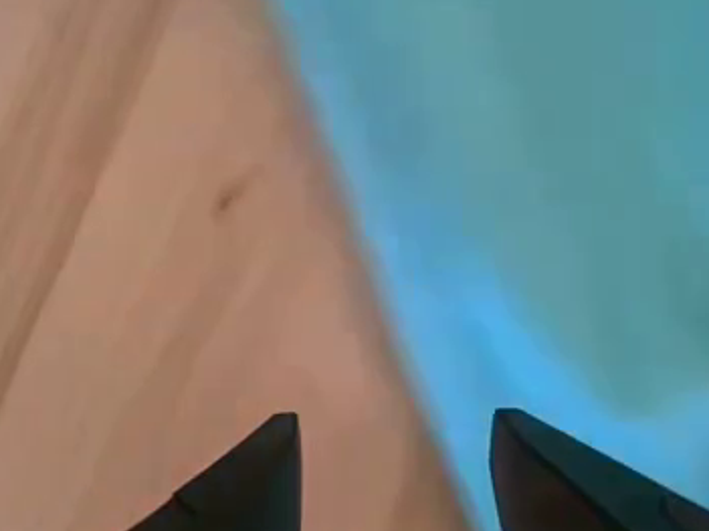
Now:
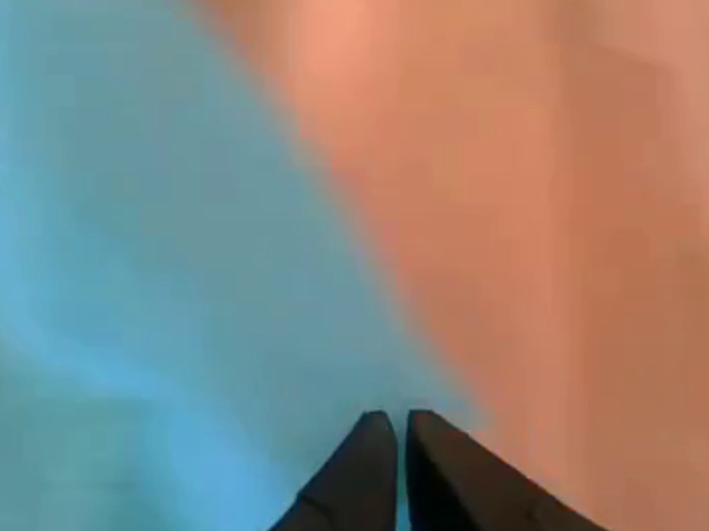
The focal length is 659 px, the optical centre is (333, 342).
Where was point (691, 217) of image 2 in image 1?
out of view
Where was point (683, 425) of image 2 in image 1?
out of view
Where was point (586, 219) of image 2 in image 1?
out of view
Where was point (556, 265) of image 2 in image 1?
out of view
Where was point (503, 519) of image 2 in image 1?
on the gripper
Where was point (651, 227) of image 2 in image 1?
out of view
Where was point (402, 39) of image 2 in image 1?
out of view
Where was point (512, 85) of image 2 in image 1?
out of view
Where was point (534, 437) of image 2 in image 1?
out of view
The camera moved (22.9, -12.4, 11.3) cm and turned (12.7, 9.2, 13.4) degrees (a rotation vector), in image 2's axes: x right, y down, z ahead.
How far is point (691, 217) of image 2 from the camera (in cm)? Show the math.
Match in image 1: out of view, so can't triangulate
Depth ≈ 21.9 cm
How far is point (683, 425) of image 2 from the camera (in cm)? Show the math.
Match in image 1: out of view, so can't triangulate
Depth ≈ 18.8 cm
